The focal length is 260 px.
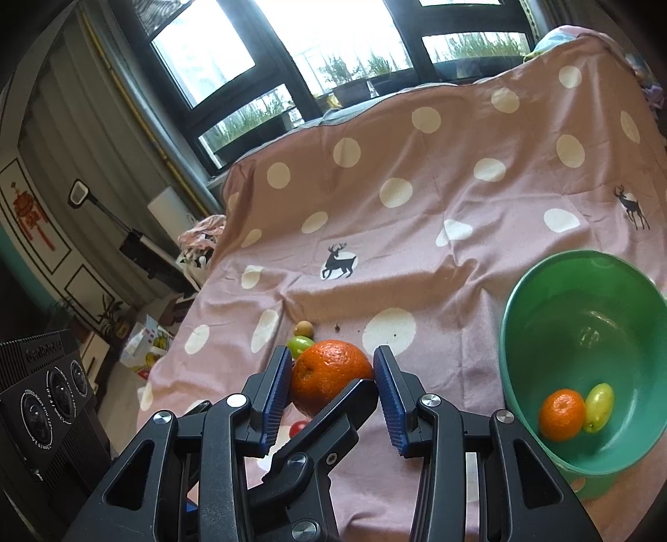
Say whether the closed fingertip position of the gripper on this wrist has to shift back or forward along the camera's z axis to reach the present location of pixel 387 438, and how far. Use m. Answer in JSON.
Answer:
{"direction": "forward", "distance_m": 0.088}

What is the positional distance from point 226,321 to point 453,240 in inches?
16.37

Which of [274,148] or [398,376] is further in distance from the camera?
[274,148]

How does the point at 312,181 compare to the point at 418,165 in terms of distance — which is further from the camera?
the point at 312,181

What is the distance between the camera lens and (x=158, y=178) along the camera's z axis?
1006 millimetres

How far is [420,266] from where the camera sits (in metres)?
0.31

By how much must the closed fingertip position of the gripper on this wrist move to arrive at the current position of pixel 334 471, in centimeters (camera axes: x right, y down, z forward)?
(0.1, 15.0, 8.1)

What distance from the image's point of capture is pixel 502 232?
0.32 meters

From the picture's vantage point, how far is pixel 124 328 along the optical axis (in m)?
1.66

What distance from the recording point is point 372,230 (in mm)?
463

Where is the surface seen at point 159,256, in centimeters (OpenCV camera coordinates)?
(-96.2, -16.9, 119.1)

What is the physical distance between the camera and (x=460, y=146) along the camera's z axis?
0.42 m

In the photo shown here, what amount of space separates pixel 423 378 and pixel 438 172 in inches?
15.35

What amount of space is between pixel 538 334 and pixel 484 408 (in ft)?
0.34

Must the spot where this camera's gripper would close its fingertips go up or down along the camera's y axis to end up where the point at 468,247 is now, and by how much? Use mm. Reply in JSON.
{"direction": "up", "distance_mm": 88}

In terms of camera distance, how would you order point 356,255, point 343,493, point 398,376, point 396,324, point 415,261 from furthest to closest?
point 356,255, point 415,261, point 396,324, point 343,493, point 398,376

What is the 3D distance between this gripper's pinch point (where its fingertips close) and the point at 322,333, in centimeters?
22.5

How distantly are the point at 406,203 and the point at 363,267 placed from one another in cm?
16.2

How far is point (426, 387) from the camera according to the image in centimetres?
23.5

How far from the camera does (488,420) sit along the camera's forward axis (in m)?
0.07

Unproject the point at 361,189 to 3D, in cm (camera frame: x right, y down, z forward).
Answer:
(6.3, -21.2, 53.0)

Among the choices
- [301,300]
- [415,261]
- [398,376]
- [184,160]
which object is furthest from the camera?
[184,160]

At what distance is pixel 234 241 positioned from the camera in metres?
0.69

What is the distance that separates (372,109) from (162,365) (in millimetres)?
748

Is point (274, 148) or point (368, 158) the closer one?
point (368, 158)

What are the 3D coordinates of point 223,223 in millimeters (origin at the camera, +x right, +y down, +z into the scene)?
(-368, -213, 798)

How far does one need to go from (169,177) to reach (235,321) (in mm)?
1040
